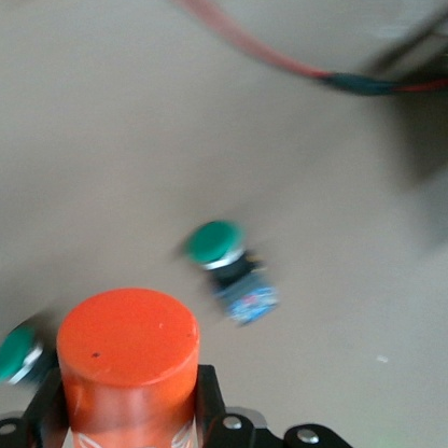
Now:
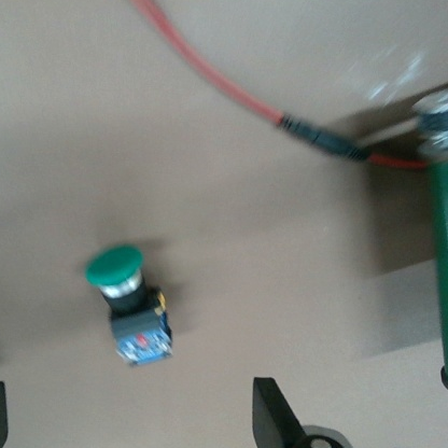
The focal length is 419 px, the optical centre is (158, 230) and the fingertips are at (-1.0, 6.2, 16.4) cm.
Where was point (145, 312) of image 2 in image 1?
[249, 274]
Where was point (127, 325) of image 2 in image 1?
[237, 290]
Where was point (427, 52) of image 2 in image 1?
out of view
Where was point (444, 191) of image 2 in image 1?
out of view
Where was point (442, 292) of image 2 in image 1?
out of view
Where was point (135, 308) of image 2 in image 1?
[242, 272]
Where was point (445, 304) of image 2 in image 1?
out of view
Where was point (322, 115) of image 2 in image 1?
[347, 62]
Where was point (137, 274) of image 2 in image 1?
[238, 241]
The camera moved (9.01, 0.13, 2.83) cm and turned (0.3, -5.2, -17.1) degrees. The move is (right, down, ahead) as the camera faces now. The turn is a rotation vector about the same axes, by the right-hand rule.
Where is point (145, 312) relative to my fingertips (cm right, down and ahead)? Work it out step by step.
In image 1: (249, 274)
Lens distortion: small
With the camera's turn undone = (249, 274) rotated by (-0.3, 5.2, 17.1) degrees = (271, 308)
Shift in x = 271 - 145 = 126 px
Pixels from centre = 271 - 158 = 113 px
Depth = (focal length * move right - pixels from centre * move ahead) / shift = (419 * 9.01 - 113 * 2.83) / 126 = (3775.19 - 319.79) / 126 = 3455.4 / 126 = 27.4 cm
Right of the camera = (x - centre x) * depth / focal length = (145 - 158) * 27.4 / 419 = -0.9 cm
Down from the camera = (y - centre y) * depth / focal length = (312 - 230) * 27.4 / 419 = 5.4 cm
From the fingertips = (right, down, depth) - fingertips = (-0.9, 5.4, 27.4) - (-1.0, 6.2, 16.4) = (0.1, -0.8, 11.0) cm
If I closed now, would that point be between the fingertips? no
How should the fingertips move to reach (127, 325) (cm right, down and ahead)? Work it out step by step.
In image 1: (237, 290)
Lens distortion: small
With the camera's turn undone = (237, 290) rotated by (-0.3, 5.2, 17.1) degrees = (255, 320)
Shift in x = 255 - 127 = 128 px
Pixels from centre = 255 - 158 = 97 px
Depth = (focal length * move right - pixels from centre * move ahead) / shift = (419 * 9.01 - 97 * 2.83) / 128 = (3775.19 - 274.51) / 128 = 3500.68 / 128 = 27.3 cm
Right of the camera = (x - centre x) * depth / focal length = (127 - 158) * 27.3 / 419 = -2.0 cm
Down from the camera = (y - centre y) * depth / focal length = (325 - 230) * 27.3 / 419 = 6.2 cm
From the fingertips = (right, down, depth) - fingertips = (-2.0, 6.2, 27.3) - (-1.0, 6.2, 16.4) = (-1.0, 0.0, 10.9) cm
If I closed now, would that point be between the fingertips? no
